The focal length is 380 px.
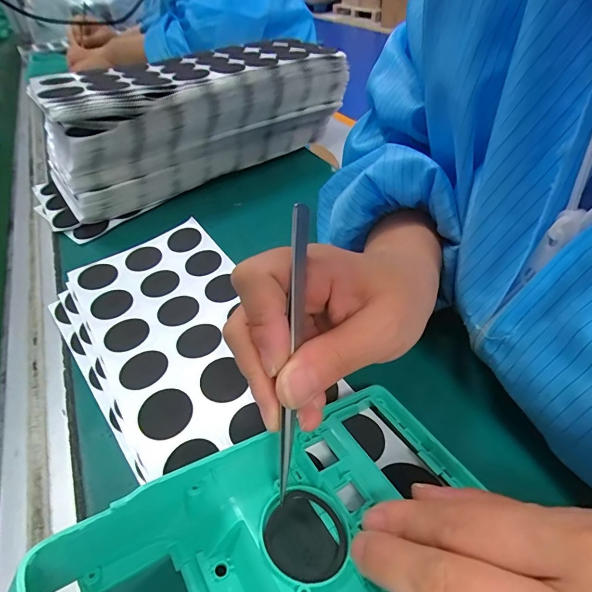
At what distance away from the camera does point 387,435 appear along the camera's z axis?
19.5 cm

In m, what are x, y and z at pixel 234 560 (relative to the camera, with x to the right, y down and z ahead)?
(-0.026, 0.111, 0.157)

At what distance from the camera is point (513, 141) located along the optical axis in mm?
155

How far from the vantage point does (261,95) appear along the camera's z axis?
14.90 inches

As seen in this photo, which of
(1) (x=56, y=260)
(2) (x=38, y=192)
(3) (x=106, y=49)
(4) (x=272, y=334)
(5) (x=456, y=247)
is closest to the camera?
(4) (x=272, y=334)

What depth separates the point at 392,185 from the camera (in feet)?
0.722

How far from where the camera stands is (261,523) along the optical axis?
153 millimetres

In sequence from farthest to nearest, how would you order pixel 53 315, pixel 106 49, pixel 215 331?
pixel 106 49
pixel 53 315
pixel 215 331

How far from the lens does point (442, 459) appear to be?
18.7 centimetres

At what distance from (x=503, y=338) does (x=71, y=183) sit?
0.352m

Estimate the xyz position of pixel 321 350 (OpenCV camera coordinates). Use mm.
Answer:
(10, 21, 146)

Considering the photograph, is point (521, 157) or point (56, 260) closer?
point (521, 157)

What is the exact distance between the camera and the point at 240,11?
60.6 cm

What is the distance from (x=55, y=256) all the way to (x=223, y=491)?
0.285m

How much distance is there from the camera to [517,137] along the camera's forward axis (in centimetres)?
15.4

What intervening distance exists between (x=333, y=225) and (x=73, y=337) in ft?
0.652

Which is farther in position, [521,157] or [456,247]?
[456,247]

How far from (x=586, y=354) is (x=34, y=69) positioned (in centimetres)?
94.6

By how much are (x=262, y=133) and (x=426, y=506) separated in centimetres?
38.2

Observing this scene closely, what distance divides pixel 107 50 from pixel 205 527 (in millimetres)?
816

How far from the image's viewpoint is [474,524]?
0.118m

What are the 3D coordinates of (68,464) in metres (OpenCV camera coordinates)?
(-0.123, 0.091, 0.203)
